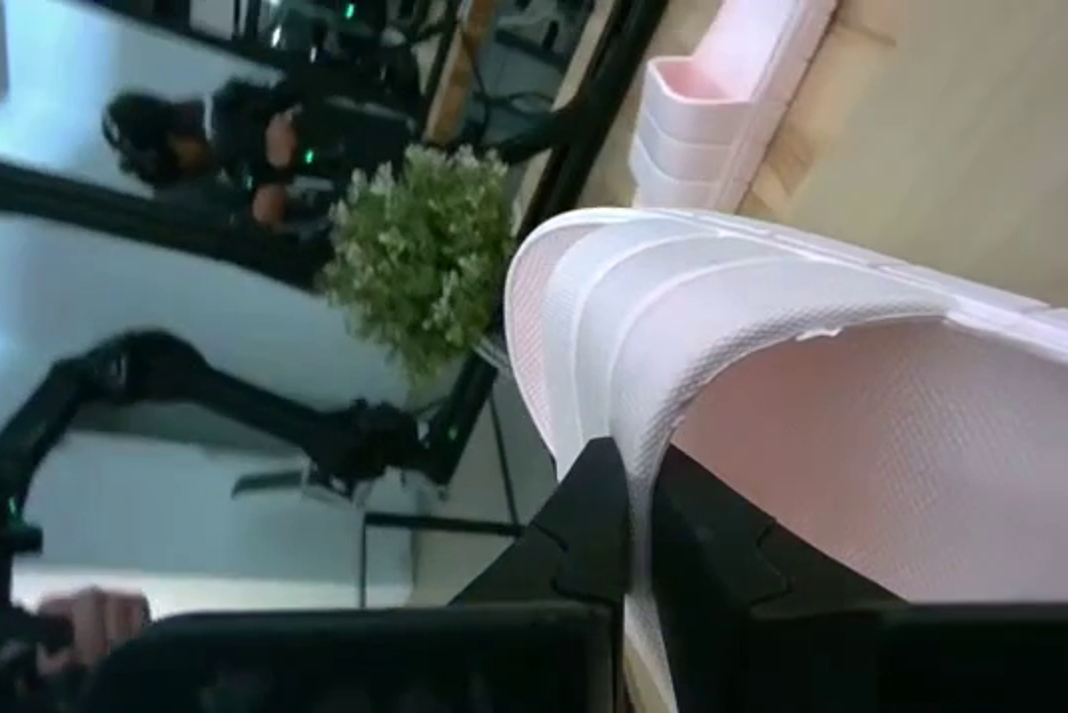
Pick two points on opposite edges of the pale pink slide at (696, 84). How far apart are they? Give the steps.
Real size: about 9.1 cm
Edge pixels: (648, 60), (777, 124)
Apparent size = sqrt((777 - 648)^2 + (124 - 60)^2) = 144 px
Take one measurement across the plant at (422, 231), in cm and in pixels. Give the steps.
Real size: about 16.4 cm
Edge pixels: (390, 346), (444, 154)
Apparent size = sqrt((444 - 390)^2 + (346 - 154)^2) = 199 px
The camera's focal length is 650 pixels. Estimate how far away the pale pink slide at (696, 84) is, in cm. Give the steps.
Depth = focal length * real size / apparent size = 650 * 9.1 / 144 = 41.1 cm
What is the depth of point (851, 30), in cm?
34.3
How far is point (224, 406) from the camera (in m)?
0.722
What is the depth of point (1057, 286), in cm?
18.3
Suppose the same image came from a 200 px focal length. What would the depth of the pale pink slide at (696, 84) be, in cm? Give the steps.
Depth = focal length * real size / apparent size = 200 * 9.1 / 144 = 12.6 cm
